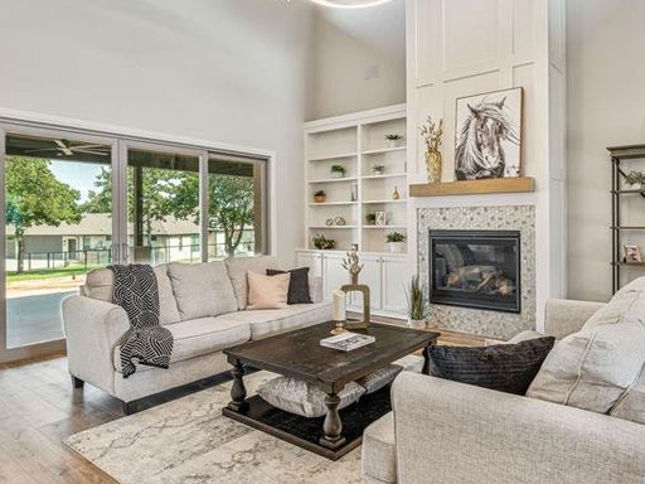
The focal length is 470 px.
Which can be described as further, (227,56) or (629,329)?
(227,56)

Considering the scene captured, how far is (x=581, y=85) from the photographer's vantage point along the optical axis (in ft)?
16.5

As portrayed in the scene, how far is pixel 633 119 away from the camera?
473cm

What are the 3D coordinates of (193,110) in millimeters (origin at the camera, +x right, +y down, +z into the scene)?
(-1587, -1643, 5808)

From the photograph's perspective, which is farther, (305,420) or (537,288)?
(537,288)

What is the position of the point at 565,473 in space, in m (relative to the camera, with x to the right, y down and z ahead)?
(0.71, 0.67, 1.36)

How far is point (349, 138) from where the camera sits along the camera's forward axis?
6988 mm

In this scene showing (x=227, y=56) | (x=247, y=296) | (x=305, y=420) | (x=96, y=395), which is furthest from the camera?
(x=227, y=56)

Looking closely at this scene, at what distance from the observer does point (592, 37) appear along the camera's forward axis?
16.2 feet

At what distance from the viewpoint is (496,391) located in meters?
1.61

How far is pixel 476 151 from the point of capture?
5.04 metres

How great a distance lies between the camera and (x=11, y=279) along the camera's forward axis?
14.9 feet

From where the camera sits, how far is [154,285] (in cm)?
382

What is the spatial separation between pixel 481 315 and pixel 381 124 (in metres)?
3.01

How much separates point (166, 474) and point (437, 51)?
497cm

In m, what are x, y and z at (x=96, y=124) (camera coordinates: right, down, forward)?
(-2.34, -1.24, 4.92)

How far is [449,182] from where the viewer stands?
17.1 ft

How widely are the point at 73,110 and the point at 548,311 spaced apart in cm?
470

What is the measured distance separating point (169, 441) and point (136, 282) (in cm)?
136

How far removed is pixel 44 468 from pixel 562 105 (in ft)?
18.0

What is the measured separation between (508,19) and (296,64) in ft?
11.0

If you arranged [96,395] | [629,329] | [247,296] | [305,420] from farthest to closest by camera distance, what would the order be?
[247,296]
[96,395]
[305,420]
[629,329]

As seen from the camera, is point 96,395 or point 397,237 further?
point 397,237
